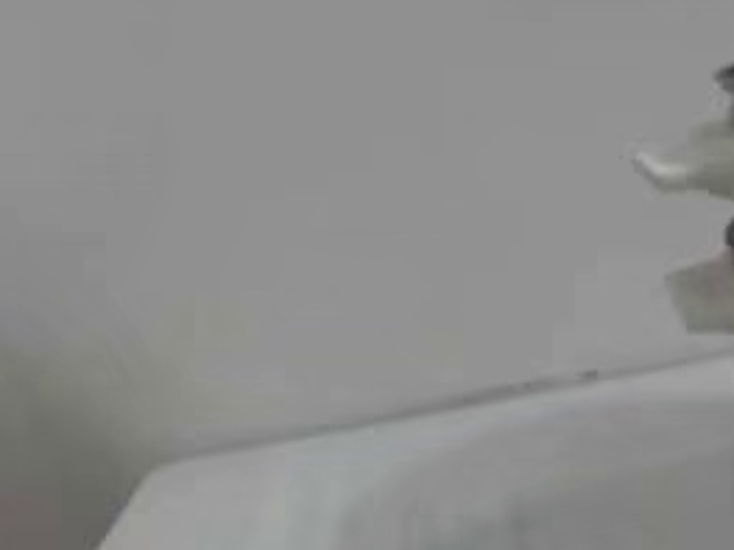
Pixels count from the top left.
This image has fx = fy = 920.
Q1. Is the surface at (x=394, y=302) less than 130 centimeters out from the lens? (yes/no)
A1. yes

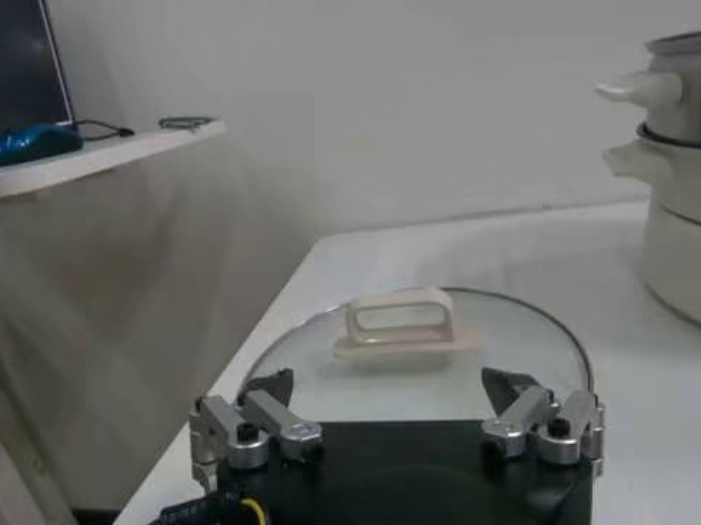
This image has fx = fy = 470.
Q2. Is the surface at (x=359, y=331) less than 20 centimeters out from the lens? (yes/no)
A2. no

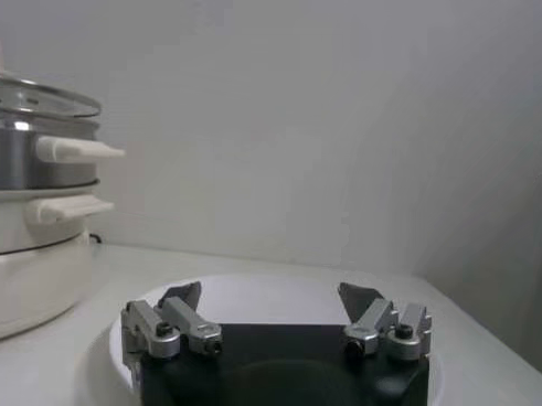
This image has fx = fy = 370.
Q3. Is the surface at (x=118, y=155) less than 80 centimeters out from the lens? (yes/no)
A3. yes

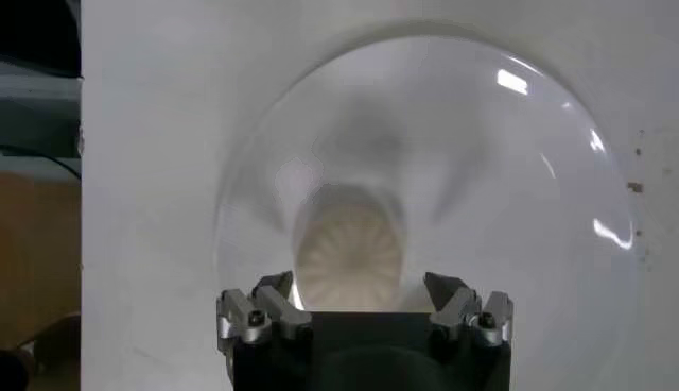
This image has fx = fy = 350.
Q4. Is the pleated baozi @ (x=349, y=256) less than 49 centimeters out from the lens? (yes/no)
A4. yes

